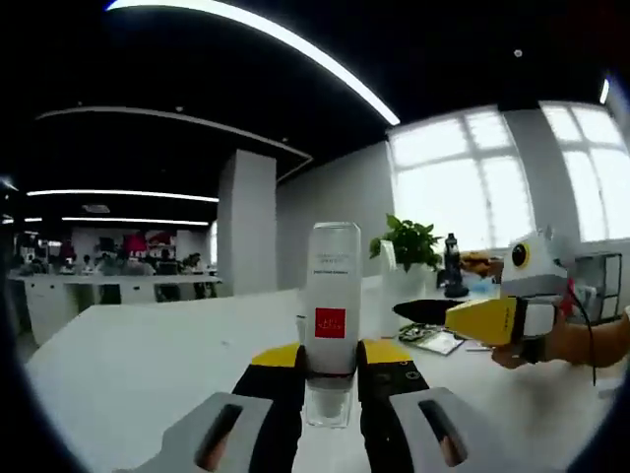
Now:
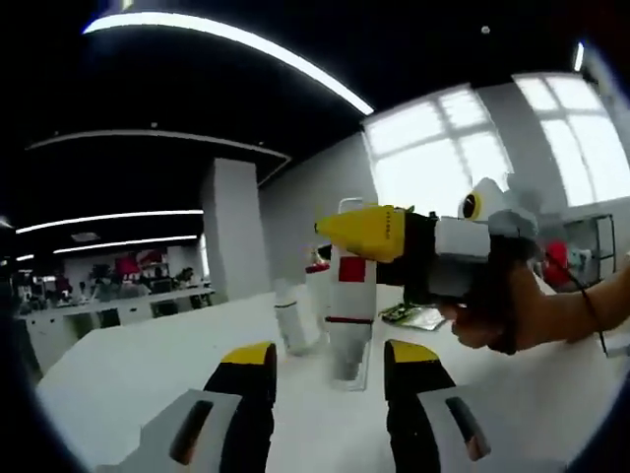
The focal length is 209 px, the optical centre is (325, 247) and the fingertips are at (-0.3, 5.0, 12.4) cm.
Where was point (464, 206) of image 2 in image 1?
[512, 253]
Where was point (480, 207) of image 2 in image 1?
[529, 257]
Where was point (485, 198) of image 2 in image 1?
[533, 249]
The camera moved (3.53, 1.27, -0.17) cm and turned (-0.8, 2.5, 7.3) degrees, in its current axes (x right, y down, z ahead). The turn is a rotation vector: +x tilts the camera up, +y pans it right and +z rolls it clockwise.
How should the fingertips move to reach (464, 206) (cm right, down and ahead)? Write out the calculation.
Match in image 1: (512, 253)
Lens distortion: too large to triangulate
Estimated depth ≈ 16.4 cm
Right of the camera ≈ 13.2 cm
Down from the camera ≈ -3.9 cm
Offset = (right, down, depth) - fingertips = (13.2, -3.9, 16.4) - (-0.3, 5.0, 12.4) = (13.5, -8.9, 4.0) cm
Between the fingers? no
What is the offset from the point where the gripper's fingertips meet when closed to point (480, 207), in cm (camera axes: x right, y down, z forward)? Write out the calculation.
Match in image 1: (529, 257)
Lens distortion: too large to triangulate
Estimated depth ≈ 13.6 cm
Right of the camera ≈ 13.0 cm
Down from the camera ≈ -3.4 cm
Offset = (right, down, depth) - fingertips = (13.0, -3.4, 13.6) - (-0.3, 5.0, 12.4) = (13.3, -8.4, 1.2) cm
Between the fingers? no
